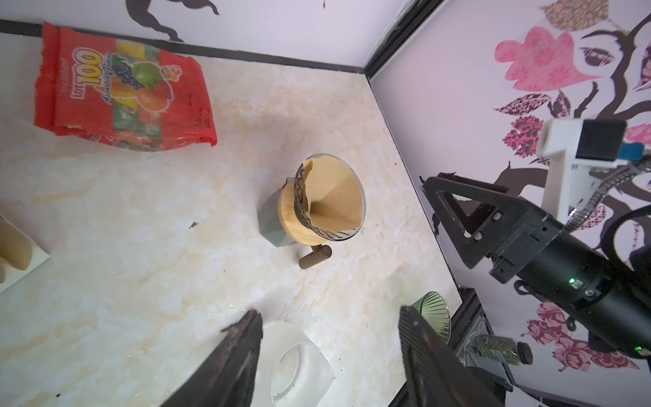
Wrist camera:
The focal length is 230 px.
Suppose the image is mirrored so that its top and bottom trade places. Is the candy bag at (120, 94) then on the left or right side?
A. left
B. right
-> A
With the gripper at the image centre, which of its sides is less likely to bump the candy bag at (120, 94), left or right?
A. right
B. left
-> A
